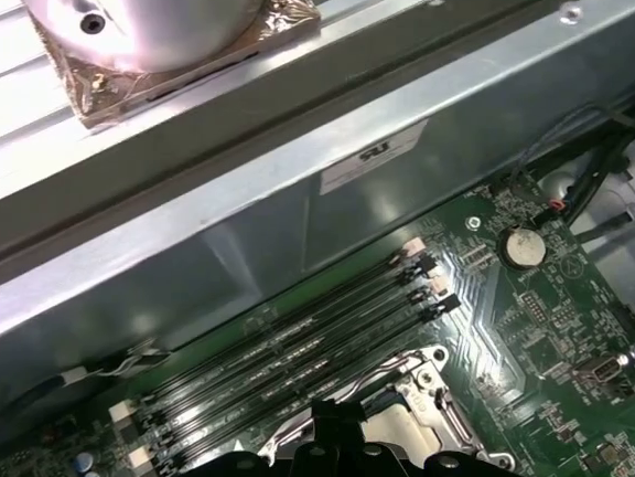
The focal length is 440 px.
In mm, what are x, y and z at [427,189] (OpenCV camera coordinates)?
(46, -21, 185)

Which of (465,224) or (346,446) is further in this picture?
(465,224)

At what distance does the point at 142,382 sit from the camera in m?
0.201

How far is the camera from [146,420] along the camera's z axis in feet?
0.609

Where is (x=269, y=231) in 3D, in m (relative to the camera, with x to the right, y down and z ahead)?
(-0.014, -0.002, 0.124)

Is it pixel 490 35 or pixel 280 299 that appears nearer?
pixel 490 35

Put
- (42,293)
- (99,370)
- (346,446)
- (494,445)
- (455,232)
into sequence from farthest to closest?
(455,232), (494,445), (99,370), (346,446), (42,293)

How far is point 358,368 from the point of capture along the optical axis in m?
0.206

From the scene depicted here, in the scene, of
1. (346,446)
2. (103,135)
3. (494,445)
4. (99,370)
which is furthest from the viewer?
(103,135)

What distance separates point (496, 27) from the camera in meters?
0.079

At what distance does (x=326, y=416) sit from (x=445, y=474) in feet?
0.142

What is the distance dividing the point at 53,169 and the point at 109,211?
22.6 cm

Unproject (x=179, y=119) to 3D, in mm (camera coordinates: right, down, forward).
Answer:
(-22, -19, 70)

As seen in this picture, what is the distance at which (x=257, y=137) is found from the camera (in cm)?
7.1

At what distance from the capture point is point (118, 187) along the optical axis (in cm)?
6.7

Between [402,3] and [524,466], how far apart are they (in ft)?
0.919

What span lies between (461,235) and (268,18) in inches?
7.05

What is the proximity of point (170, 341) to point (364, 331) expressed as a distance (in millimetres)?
91

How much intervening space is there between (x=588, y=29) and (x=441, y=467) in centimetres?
10.0

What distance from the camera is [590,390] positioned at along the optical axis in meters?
0.209

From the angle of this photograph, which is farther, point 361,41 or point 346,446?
point 346,446

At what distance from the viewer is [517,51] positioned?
7.8 centimetres

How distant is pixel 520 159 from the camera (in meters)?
0.232
